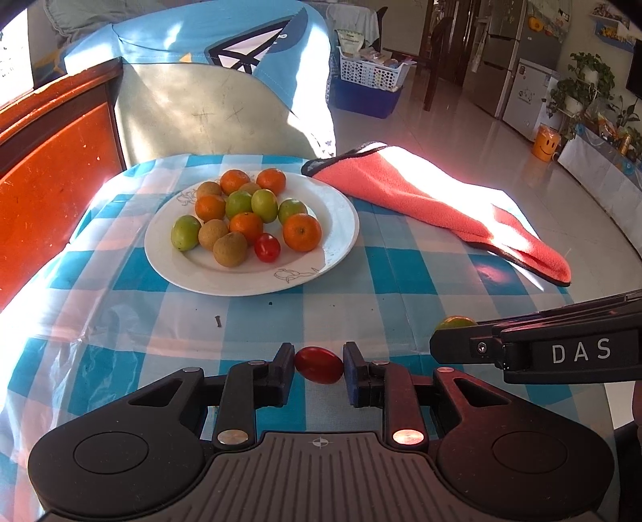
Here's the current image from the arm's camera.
Of the pair the point at x=276, y=138 and the point at x=173, y=317, the one farther out is the point at x=276, y=138.
Of the pair the point at x=132, y=187 and the point at x=134, y=476, the one farther out is the point at x=132, y=187.
Of the pair the point at x=478, y=152 and the point at x=569, y=250, the one farther out is the point at x=478, y=152.
